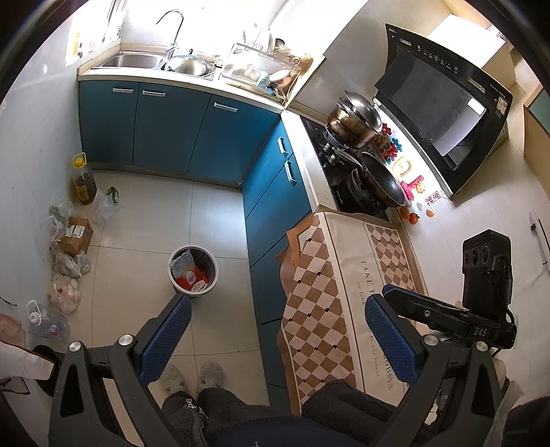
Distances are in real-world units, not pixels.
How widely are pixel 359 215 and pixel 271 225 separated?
432 millimetres

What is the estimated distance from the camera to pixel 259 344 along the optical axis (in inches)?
39.98

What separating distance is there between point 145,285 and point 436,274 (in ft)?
4.531

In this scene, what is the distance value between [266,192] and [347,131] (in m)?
0.529

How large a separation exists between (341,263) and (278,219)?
433 mm

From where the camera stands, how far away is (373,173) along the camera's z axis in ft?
2.691

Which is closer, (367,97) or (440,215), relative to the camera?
(440,215)

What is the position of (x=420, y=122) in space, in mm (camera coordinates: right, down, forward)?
(601, -448, 622)

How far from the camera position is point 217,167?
1.272 m

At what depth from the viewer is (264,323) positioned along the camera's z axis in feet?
3.236

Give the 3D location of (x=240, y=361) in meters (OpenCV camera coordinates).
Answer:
(-0.180, 0.679, 0.918)

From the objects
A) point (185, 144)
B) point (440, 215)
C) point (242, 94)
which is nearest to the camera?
point (440, 215)

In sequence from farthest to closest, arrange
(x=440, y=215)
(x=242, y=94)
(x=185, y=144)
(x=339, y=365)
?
(x=185, y=144) > (x=242, y=94) > (x=440, y=215) > (x=339, y=365)

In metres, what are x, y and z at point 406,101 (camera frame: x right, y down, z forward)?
(0.589, -0.579, 0.666)

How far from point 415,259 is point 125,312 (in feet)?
4.589

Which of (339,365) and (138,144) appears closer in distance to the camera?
(339,365)

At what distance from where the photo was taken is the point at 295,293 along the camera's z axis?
0.674 m

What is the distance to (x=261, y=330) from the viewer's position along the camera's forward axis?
39.68 inches

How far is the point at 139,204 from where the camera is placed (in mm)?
1066

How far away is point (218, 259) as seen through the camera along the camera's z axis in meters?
1.165

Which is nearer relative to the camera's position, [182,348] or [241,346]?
[182,348]

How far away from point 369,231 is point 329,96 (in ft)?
2.635

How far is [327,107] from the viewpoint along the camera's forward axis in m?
1.046
